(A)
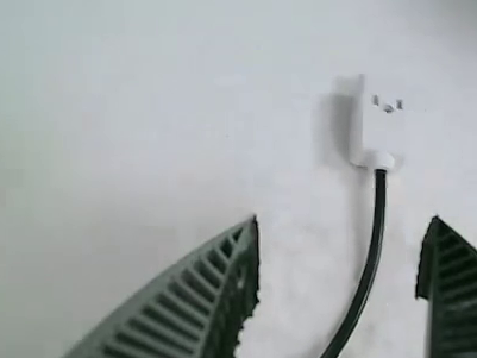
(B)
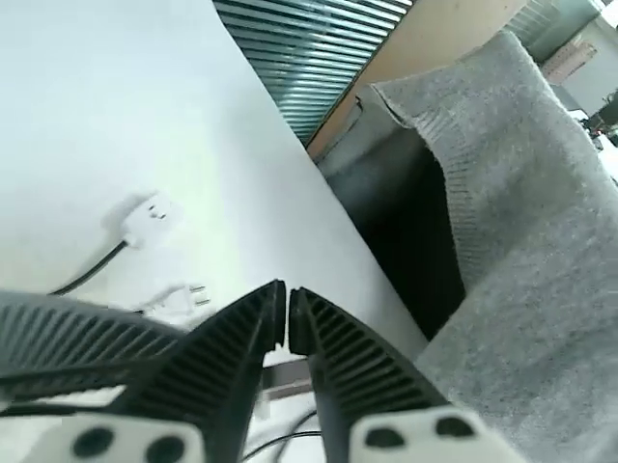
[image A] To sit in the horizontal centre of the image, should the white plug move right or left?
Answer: Left.
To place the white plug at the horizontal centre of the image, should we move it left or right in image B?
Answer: Right.
